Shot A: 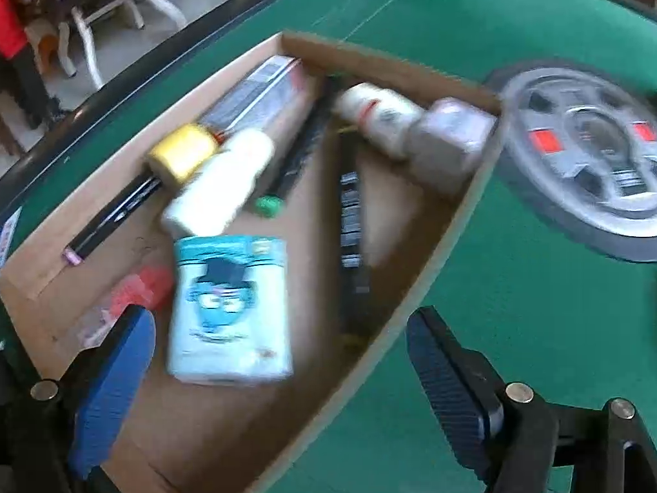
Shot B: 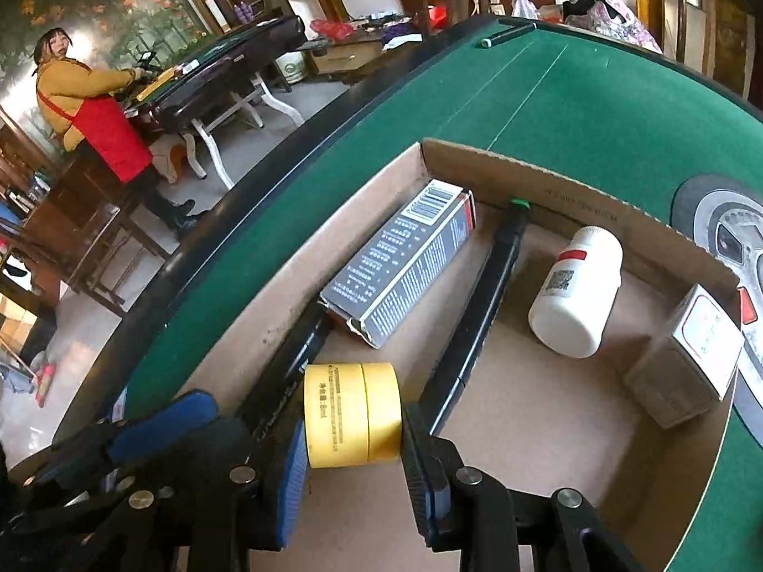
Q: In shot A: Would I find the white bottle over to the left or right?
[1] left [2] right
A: [1] left
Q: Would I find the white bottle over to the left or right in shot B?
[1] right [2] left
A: [1] right
